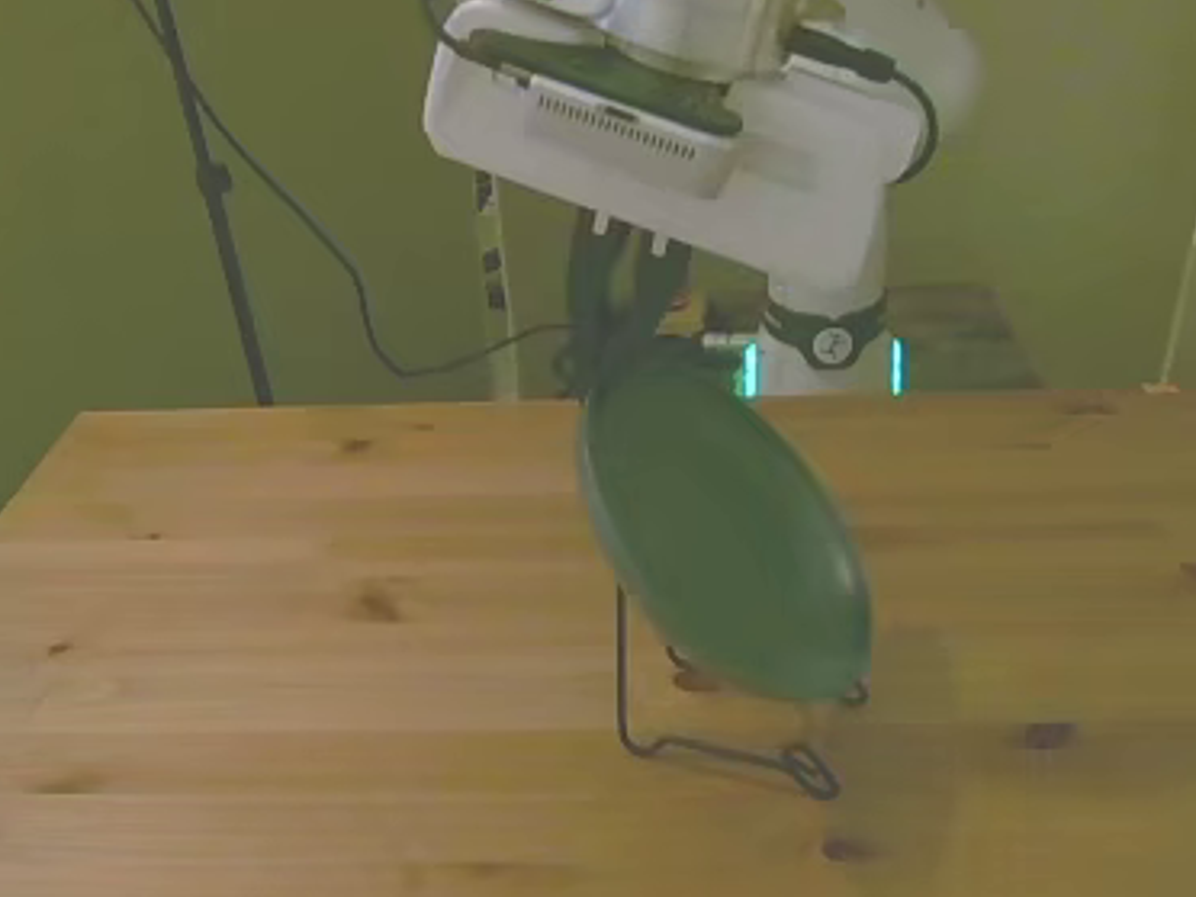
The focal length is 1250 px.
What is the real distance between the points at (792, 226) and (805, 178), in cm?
2.0
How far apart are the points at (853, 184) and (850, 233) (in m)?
0.020
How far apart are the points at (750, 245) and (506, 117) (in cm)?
11.7
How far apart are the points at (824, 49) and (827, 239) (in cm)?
7.3
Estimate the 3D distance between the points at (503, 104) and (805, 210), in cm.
13.5
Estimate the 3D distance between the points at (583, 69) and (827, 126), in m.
0.103
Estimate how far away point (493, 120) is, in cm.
52.8
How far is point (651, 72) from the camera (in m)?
0.484
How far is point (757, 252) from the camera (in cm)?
52.1
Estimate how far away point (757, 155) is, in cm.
50.4
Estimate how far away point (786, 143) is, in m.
0.497
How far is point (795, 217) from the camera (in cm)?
50.8
